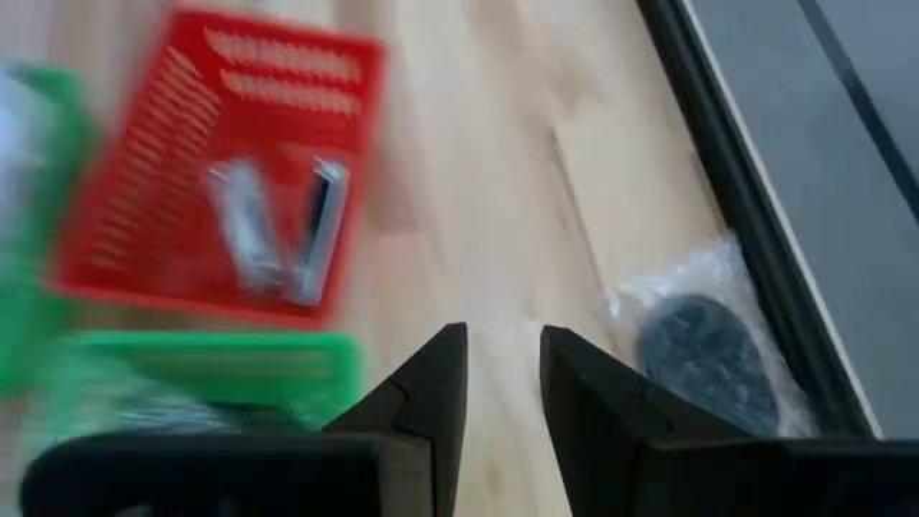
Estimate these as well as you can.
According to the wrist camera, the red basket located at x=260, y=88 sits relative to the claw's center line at 5 centimetres up.
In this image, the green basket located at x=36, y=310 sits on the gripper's left.
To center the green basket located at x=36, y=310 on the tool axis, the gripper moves 19 centimetres left and 3 centimetres down.
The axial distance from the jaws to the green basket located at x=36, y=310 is 8 centimetres.
